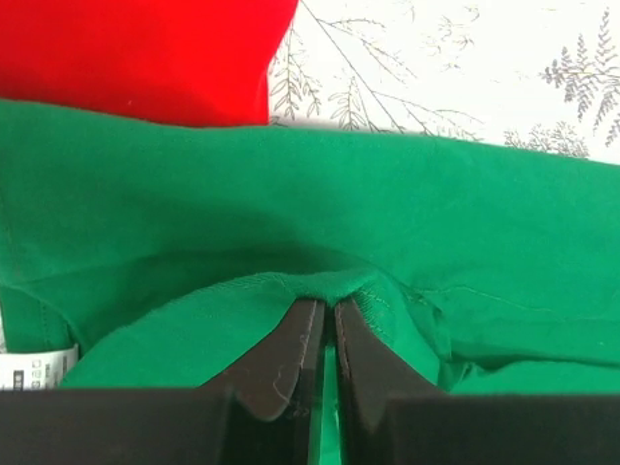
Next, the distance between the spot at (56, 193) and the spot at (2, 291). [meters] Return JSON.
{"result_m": 0.090}
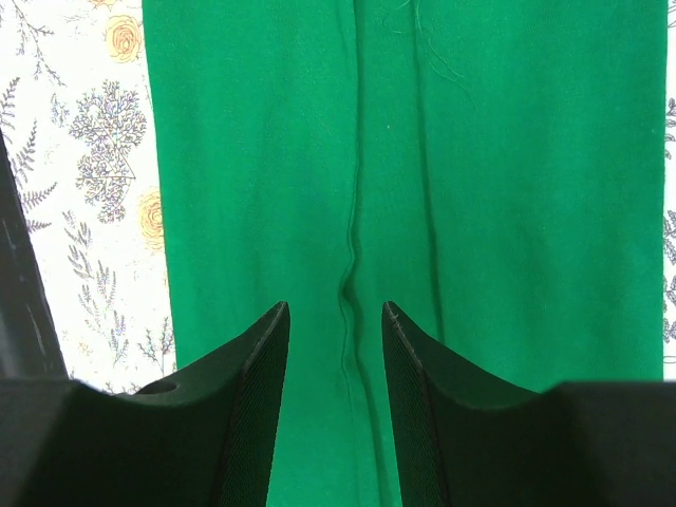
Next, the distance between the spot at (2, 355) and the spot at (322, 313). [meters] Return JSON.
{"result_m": 0.257}
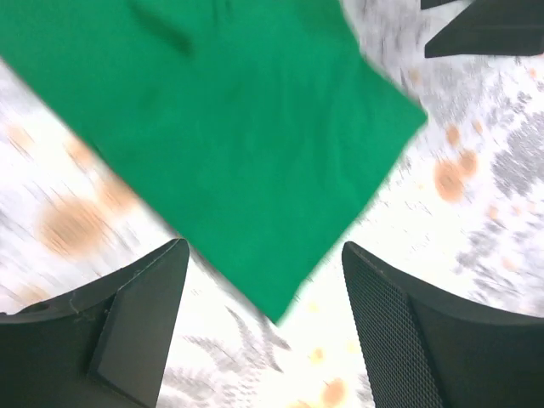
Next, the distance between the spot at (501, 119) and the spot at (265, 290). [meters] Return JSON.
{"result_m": 0.376}
